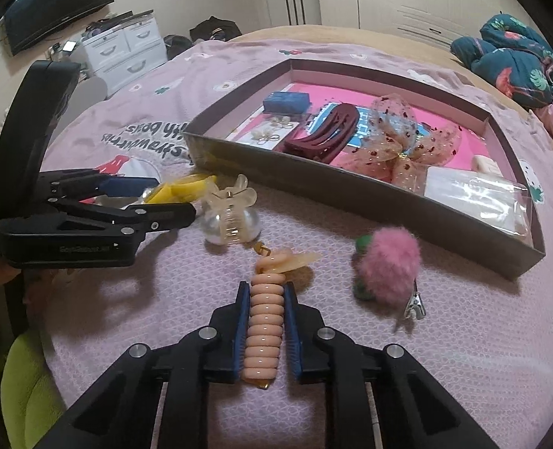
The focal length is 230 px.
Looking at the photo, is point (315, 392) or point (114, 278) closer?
point (315, 392)

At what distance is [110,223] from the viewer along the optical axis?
99 mm

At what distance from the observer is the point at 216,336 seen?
7.4 centimetres

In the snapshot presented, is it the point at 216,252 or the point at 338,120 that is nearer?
the point at 216,252

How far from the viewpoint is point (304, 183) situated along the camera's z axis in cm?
14.8

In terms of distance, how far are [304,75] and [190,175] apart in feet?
0.756

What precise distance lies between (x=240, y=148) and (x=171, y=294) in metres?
0.104

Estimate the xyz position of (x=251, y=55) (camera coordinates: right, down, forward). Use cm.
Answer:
(-4.8, -36.4, 39.0)

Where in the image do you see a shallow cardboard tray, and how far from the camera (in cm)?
(342, 197), 13.9 cm

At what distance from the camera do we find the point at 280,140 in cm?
18.2

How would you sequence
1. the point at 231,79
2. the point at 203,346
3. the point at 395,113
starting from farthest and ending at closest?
the point at 231,79 > the point at 395,113 > the point at 203,346

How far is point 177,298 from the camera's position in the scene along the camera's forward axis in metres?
0.121

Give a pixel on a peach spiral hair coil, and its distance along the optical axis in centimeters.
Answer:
(264, 324), 10.0 centimeters

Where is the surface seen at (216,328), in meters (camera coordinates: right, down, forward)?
(-0.024, 0.041, 0.082)

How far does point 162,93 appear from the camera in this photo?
1.085 feet

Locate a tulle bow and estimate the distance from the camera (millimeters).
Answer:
[398,145], 143 millimeters

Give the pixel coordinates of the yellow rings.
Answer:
(182, 188)

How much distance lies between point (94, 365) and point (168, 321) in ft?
0.222

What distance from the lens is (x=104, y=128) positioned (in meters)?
0.294

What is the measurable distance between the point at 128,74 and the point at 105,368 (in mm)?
1518

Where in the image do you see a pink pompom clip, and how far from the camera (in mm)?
(391, 264), 99 mm

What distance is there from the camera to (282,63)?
0.264m
